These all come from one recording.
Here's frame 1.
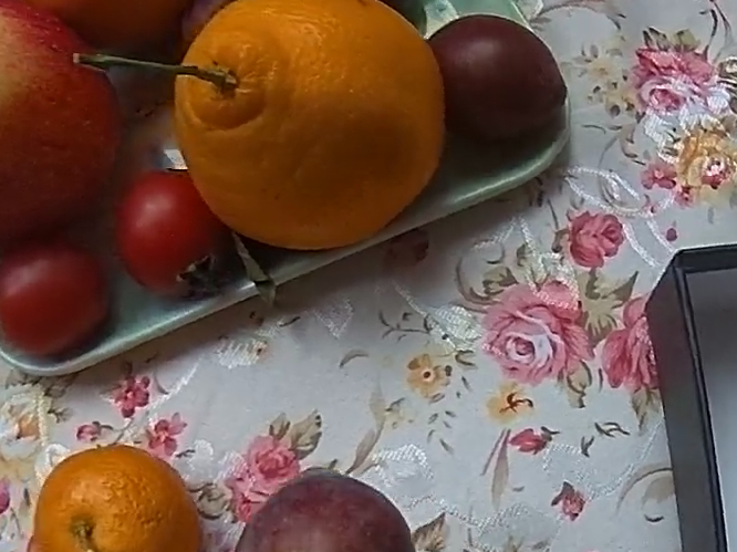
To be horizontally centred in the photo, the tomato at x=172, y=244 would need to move right.
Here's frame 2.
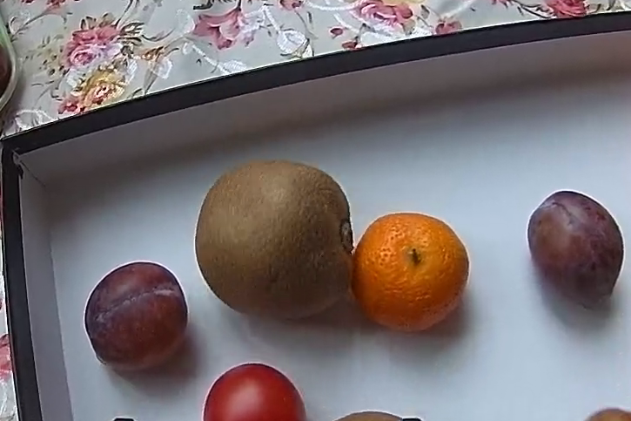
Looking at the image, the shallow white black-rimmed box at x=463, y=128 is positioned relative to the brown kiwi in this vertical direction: up.
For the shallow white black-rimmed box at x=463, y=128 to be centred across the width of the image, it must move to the left.
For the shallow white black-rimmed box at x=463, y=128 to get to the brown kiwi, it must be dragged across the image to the left.
